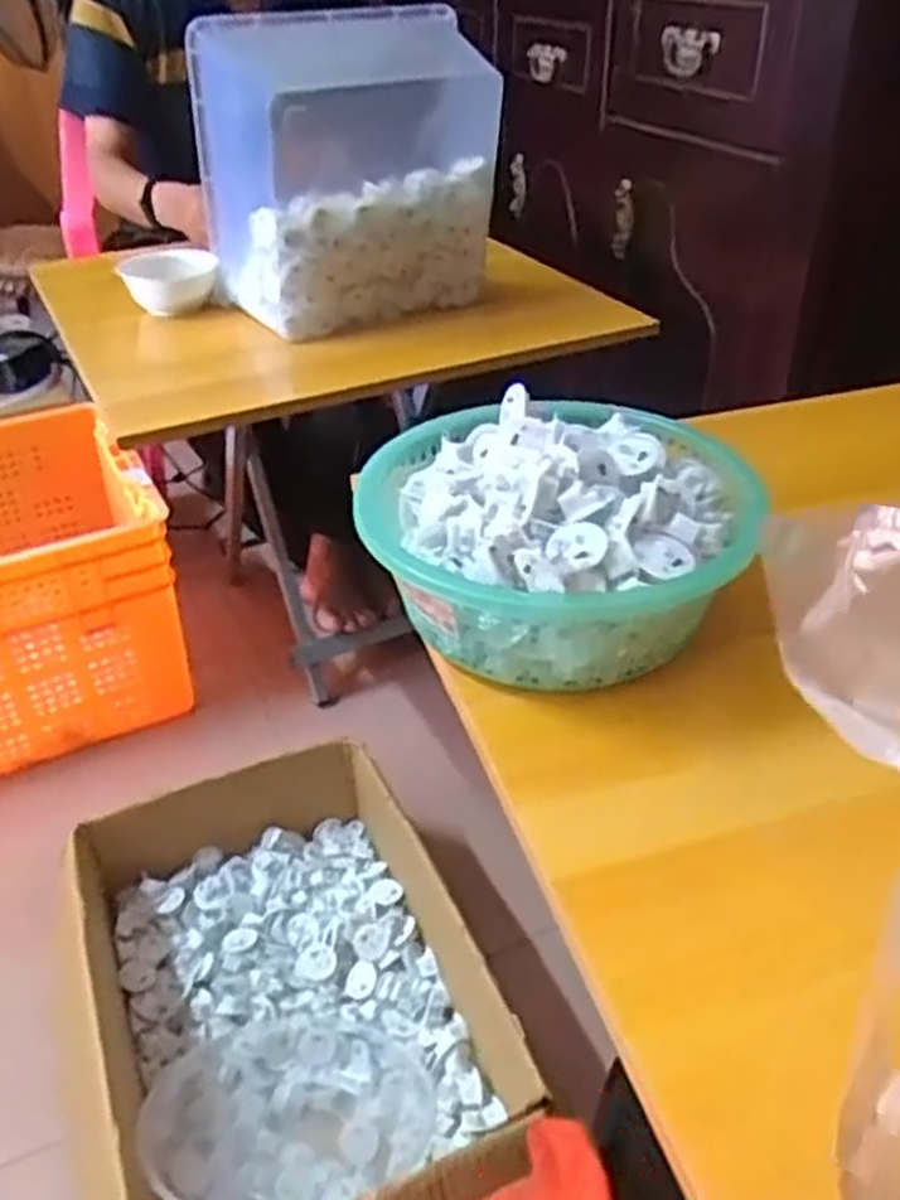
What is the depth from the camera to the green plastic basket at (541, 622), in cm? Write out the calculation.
Edge pixels: (353, 517), (767, 517)
True size across the view ≈ 25.7 cm
Size in pixels = 767 − 353 = 414 px
Focal length ≈ 950 px
Depth = focal length × true size ÷ size in pixels = 950 × 25.7 ÷ 414 = 59.0 cm
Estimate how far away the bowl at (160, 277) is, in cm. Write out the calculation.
Edge pixels: (114, 269), (217, 268)
True size across the view ≈ 12.3 cm
Size in pixels = √((217 − 114)² + (269 − 268)²) = 103 px
Depth = focal length × true size ÷ size in pixels = 950 × 12.3 ÷ 103 = 113.4 cm
